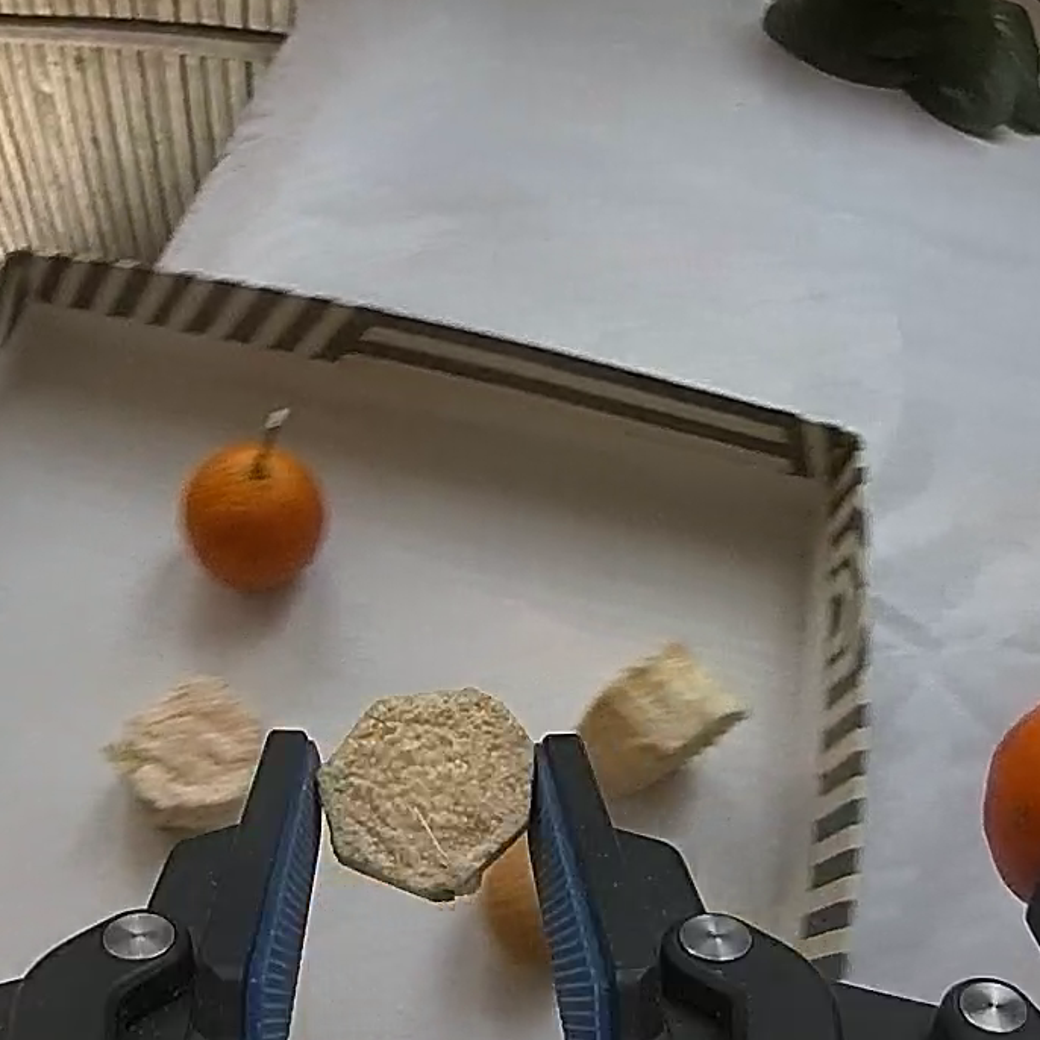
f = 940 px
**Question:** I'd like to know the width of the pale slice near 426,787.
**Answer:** Maybe 2.5 centimeters.

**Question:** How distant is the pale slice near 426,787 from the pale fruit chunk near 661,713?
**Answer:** I get 7.5 centimeters.

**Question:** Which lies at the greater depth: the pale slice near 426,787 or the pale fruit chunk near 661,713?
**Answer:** My answer is the pale fruit chunk.

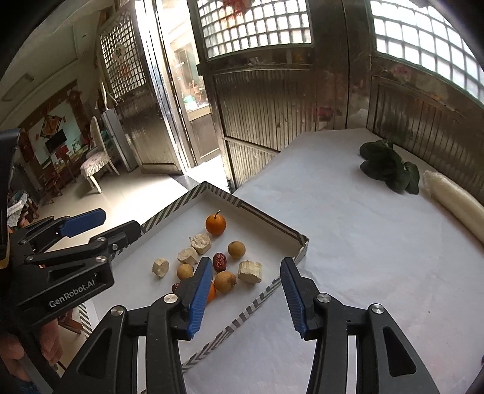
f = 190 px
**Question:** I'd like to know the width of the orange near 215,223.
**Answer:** Maybe 3.3 centimeters.

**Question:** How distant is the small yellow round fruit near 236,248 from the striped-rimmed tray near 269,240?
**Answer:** I get 5.3 centimeters.

